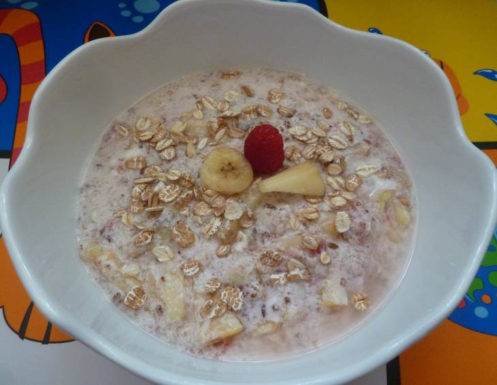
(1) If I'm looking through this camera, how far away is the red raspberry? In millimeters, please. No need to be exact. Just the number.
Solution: 281
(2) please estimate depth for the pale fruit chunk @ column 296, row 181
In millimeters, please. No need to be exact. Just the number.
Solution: 288
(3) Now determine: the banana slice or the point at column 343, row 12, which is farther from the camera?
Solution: point at column 343, row 12
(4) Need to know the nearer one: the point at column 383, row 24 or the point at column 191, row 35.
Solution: point at column 191, row 35
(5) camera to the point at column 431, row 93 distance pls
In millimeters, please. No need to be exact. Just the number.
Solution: 294
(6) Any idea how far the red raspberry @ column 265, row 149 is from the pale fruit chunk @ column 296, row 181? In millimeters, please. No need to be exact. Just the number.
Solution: 21
